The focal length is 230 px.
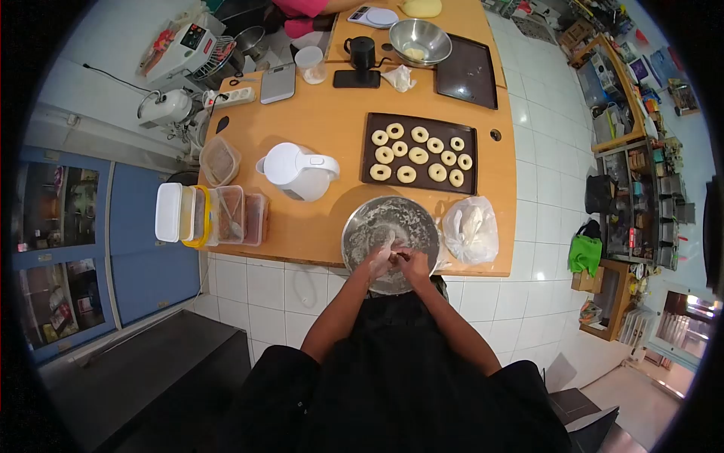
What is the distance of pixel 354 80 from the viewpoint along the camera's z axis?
0.681 m

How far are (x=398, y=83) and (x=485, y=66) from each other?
1.316 feet

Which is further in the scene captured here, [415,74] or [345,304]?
[415,74]

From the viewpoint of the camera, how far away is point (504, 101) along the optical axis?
25.72 inches

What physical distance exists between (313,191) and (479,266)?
22.84 inches

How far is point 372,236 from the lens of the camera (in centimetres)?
70.3

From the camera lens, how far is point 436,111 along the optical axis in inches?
26.55

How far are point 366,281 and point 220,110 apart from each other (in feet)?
2.787

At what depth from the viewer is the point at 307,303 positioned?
4.821 feet

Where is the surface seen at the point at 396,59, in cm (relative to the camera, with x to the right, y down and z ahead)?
(11.3, -66.0, 68.2)

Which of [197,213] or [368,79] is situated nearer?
[197,213]

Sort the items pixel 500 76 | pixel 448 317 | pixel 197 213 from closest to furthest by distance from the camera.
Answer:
1. pixel 448 317
2. pixel 197 213
3. pixel 500 76

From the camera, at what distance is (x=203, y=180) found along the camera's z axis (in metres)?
0.682

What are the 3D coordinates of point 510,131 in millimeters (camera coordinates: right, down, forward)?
(529, -383, 671)

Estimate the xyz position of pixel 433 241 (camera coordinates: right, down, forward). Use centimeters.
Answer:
(18.5, 1.7, 62.9)

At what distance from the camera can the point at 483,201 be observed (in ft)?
2.227

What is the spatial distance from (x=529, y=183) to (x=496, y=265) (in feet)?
3.720

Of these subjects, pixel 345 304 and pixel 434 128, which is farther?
pixel 434 128

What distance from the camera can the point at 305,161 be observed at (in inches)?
19.57

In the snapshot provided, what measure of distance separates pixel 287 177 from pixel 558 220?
1.895 metres

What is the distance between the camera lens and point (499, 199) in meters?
0.679

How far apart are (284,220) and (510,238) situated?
2.520 ft

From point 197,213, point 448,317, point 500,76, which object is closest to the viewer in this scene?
point 448,317
